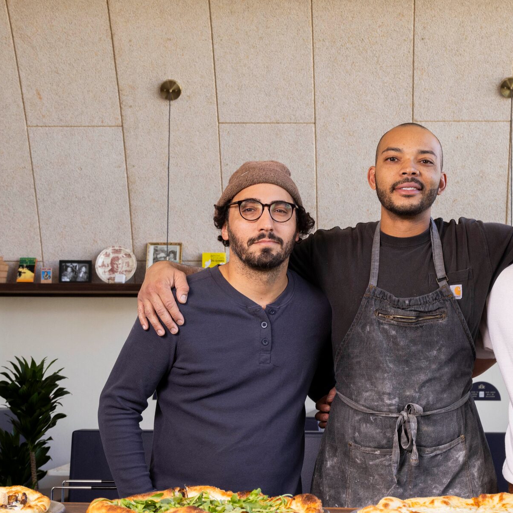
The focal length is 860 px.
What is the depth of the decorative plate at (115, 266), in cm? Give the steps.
Edge pixels: (94, 264), (137, 264)
True size ≈ 29.0 cm
Size in the image = 137 - 94 = 43 px
Depth = focal length · true size / size in the image = 860 · 29.0 / 43 = 580.0 cm
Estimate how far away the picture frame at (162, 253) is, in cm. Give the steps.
Edge pixels: (146, 255), (181, 255)
True size ≈ 24.2 cm
Size in the image = 181 - 146 = 35 px
Depth = focal length · true size / size in the image = 860 · 24.2 / 35 = 594.6 cm
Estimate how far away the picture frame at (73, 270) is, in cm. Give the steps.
Edge pixels: (58, 270), (92, 270)
True size ≈ 23.0 cm
Size in the image = 92 - 58 = 34 px
Depth = focal length · true size / size in the image = 860 · 23.0 / 34 = 581.8 cm
